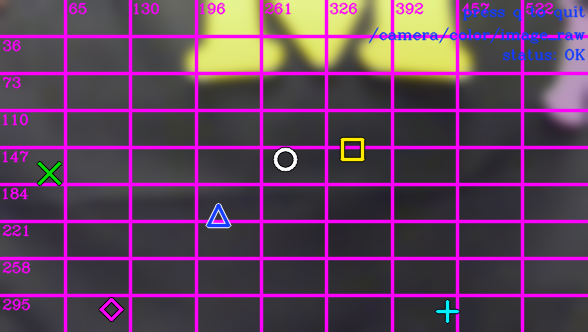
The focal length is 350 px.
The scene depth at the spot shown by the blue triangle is 0.37m.
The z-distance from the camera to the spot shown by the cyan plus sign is 0.40m.
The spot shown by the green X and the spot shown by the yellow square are 0.35m apart.
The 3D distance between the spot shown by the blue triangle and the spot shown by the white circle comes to 0.10m.
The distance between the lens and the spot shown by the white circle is 0.36m.
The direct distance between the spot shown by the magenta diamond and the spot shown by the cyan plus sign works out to 0.47m.
